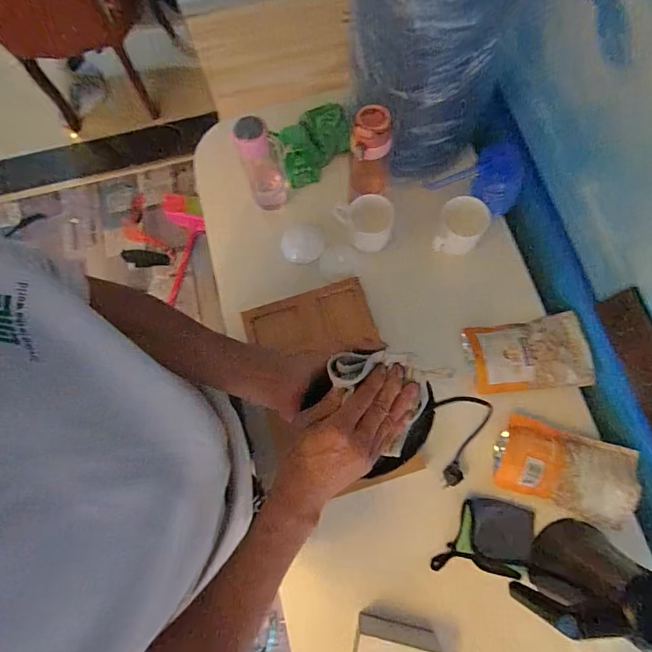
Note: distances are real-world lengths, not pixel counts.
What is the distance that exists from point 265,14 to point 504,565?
1.613 m

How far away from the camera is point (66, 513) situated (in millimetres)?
232

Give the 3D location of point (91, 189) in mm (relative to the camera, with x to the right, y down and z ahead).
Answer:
(-1074, -627, 1830)

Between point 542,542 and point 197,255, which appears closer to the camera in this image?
point 542,542

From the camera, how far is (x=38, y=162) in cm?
205.8

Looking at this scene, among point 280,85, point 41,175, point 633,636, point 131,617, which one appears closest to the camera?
point 131,617

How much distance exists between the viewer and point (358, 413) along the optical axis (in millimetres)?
397

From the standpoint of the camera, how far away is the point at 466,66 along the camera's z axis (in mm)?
611

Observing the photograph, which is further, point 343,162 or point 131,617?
point 343,162

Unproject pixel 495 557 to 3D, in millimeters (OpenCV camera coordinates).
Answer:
(274, 376, 647)

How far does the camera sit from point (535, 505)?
66.3 centimetres

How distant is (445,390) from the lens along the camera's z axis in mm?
720

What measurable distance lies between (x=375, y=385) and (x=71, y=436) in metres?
0.263

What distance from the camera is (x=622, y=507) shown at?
0.647 m

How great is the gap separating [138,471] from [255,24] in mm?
1536

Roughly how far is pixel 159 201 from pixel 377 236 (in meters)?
1.333

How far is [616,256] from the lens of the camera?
0.654 meters

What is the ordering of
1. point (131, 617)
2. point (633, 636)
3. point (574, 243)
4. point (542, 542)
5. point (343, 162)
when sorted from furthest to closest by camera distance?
point (343, 162), point (574, 243), point (542, 542), point (633, 636), point (131, 617)

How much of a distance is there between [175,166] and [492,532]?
5.819 feet

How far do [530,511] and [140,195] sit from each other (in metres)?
1.849

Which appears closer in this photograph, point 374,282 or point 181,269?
point 374,282

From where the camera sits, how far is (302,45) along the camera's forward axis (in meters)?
1.385

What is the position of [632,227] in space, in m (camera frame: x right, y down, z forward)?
(0.482, -0.155, 0.627)
